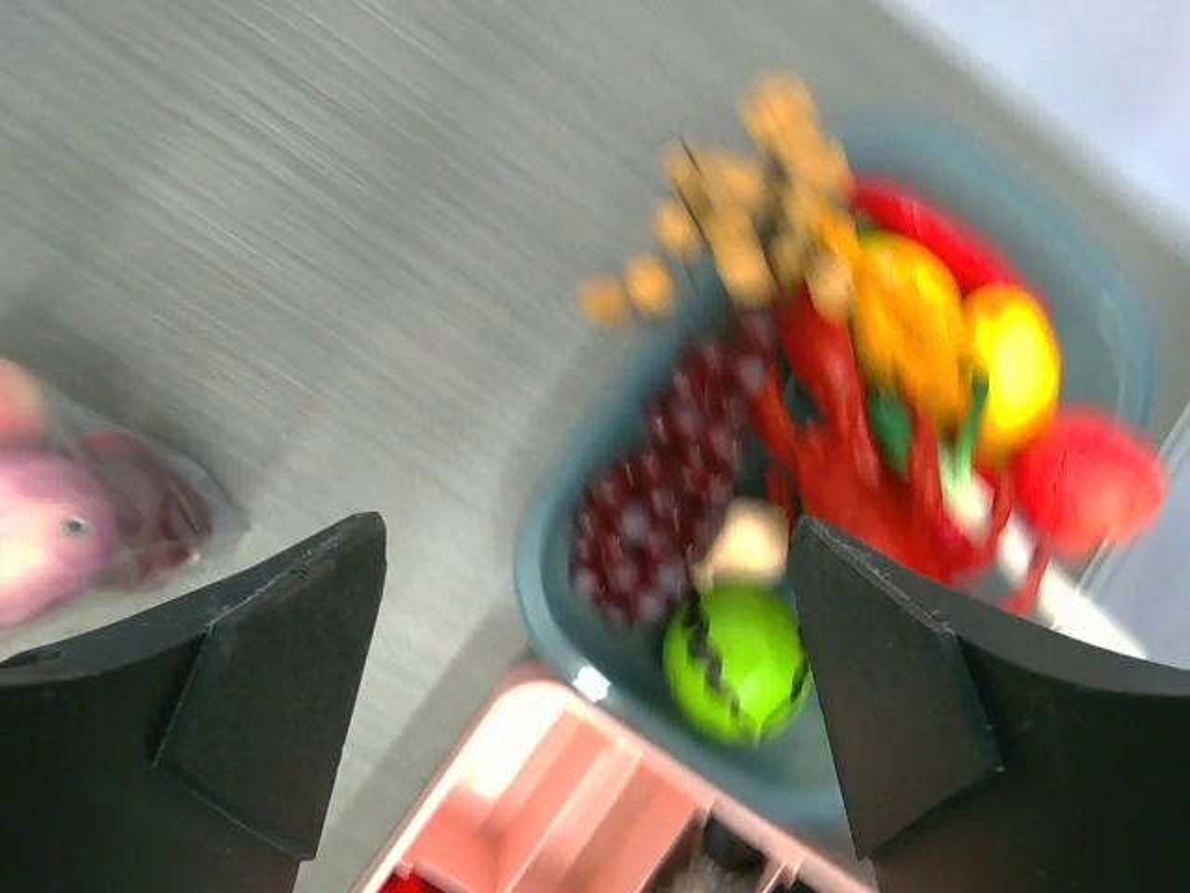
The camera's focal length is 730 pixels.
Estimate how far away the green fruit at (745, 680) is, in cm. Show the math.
Real span ~ 7.9 cm
Endpoints: (703, 596), (772, 734)
Apparent span = sqrt((772 - 703)**2 + (734 - 596)**2) = 154 px
Depth = focal length * real span / apparent span = 730 * 7.9 / 154 = 37.4 cm
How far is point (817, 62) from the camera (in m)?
0.463
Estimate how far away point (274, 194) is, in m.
0.428
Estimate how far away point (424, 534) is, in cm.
43.6
